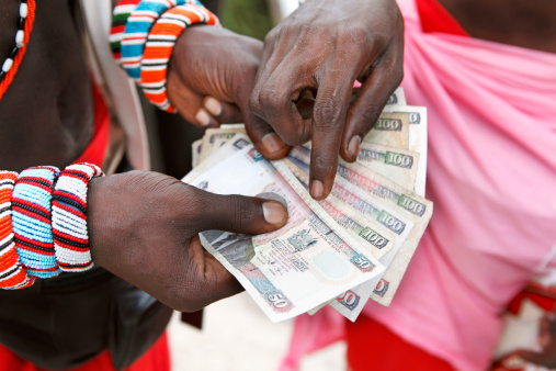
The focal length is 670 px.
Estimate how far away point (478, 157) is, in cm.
59.7
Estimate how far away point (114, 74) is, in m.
0.64
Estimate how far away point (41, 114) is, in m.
0.53
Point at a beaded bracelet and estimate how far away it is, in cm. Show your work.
Position in the image: (34, 221)
Edge pixels: (32, 168), (38, 277)
Apparent span = sqrt((38 - 32)^2 + (277 - 168)^2) = 109 px
Actual span ≈ 7.3 cm
Depth = focal length * actual span / apparent span = 670 * 7.3 / 109 = 44.9 cm
